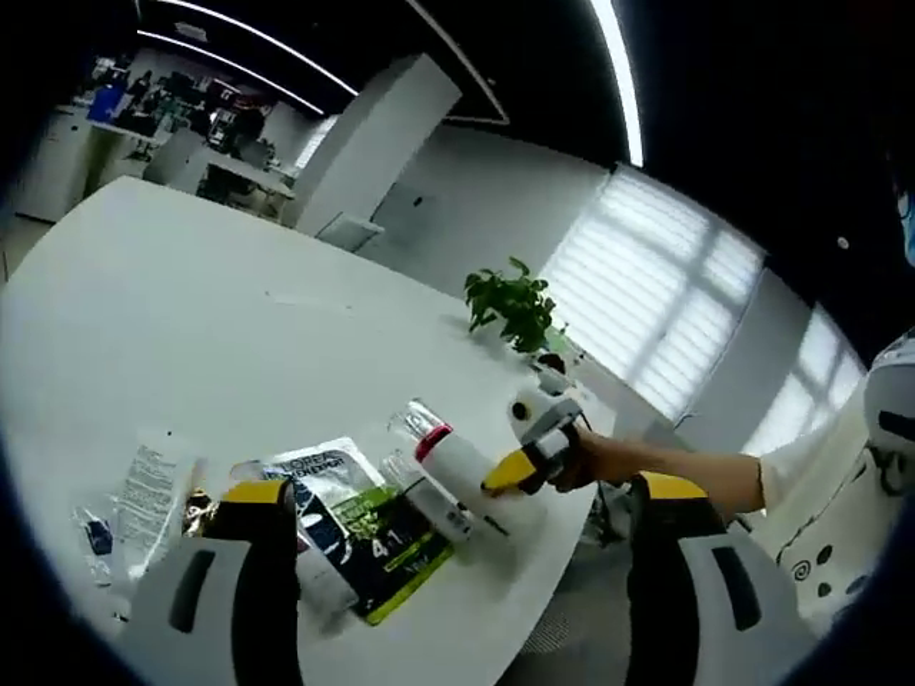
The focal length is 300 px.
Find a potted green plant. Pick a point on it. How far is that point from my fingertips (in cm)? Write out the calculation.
Where the fingertips would meet: pixel (458, 458), depth ≈ 12.4 cm
Potted green plant: pixel (496, 296), depth ≈ 107.1 cm
Forward = object depth - fingertip depth = 107.1 - 12.4 = 94.7 cm
Right of the fingertips ≈ 11.9 cm
Down from the fingertips ≈ -21.4 cm
Total distance = √(forward² + right² + down²) = √(94.7² + 11.9² + (-21.4)²) = 97.8 cm
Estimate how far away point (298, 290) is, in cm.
52.5
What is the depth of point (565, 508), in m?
0.415
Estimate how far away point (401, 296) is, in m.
1.007
